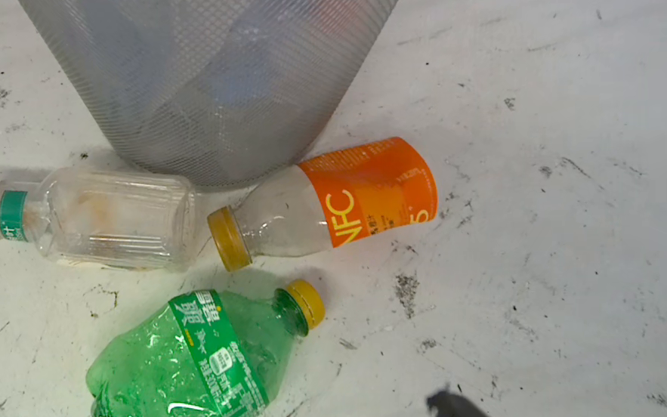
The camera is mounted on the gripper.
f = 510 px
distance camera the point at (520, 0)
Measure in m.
0.493
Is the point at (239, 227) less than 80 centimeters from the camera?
Yep.
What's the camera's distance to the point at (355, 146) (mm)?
420
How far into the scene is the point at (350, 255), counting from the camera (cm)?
39.4
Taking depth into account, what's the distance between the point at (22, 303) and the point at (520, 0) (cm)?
47.5
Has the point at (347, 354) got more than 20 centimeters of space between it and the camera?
Yep.
